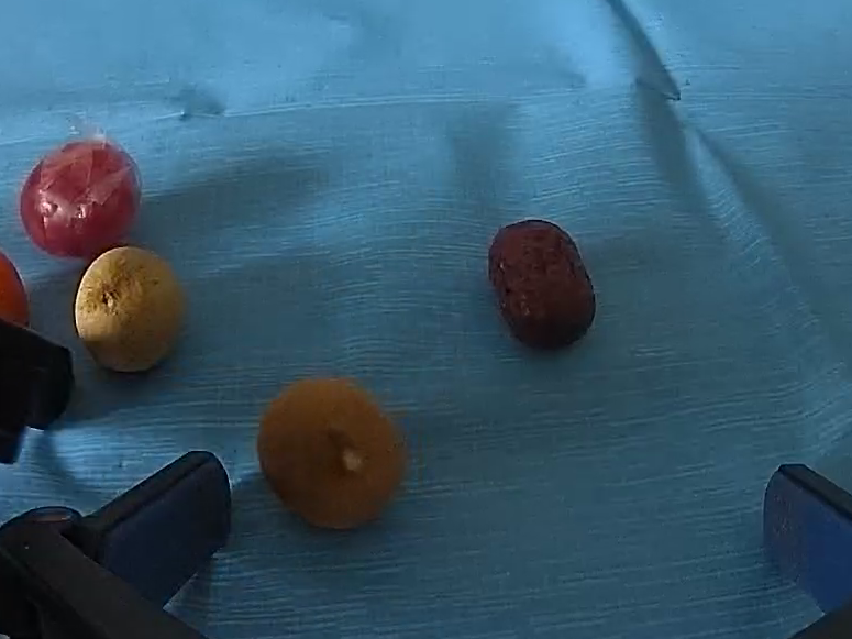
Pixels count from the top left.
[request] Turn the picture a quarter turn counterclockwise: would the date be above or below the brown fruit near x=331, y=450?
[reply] above
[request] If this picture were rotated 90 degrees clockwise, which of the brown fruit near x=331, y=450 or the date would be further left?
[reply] the brown fruit
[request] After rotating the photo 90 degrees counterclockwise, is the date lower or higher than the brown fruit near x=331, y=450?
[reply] higher
